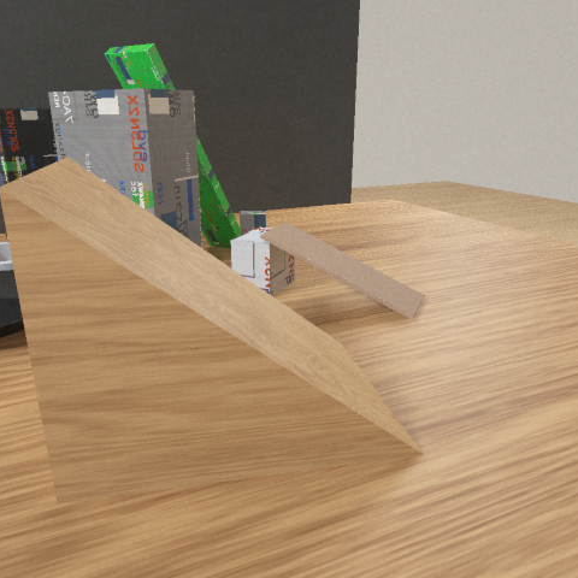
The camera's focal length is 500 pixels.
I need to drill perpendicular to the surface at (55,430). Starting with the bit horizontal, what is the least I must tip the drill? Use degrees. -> 0°
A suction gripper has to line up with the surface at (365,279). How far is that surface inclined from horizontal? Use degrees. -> 22°
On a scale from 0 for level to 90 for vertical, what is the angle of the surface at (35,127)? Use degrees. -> 90°
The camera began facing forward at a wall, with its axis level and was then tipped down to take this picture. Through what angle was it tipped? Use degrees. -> 19°
